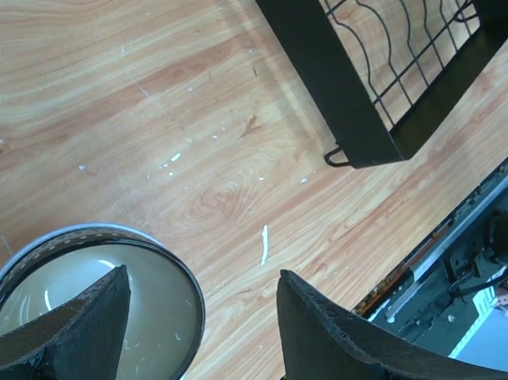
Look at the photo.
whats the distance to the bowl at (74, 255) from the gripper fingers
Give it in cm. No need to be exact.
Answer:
The gap is 7 cm.
